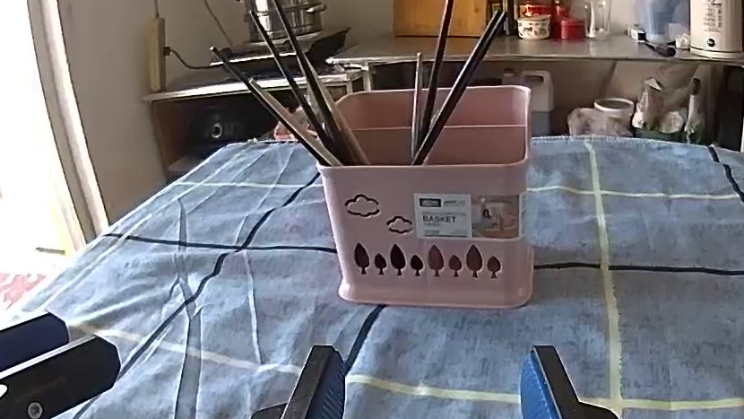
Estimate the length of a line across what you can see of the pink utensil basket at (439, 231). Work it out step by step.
Physical size ≈ 13.9 cm
Edge pixels: (327, 199), (524, 196)
Apparent size = √((524 - 327)² + (199 - 196)²) = 197 px
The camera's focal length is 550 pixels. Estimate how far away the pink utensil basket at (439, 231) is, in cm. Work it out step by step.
Depth = focal length · physical size / apparent size = 550 · 13.9 / 197 = 38.8 cm
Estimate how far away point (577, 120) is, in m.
1.646
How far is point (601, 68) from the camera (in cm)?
168.1
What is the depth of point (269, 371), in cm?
34.5
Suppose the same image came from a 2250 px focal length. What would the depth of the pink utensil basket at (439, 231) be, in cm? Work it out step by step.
Depth = focal length · physical size / apparent size = 2250 · 13.9 / 197 = 158.8 cm
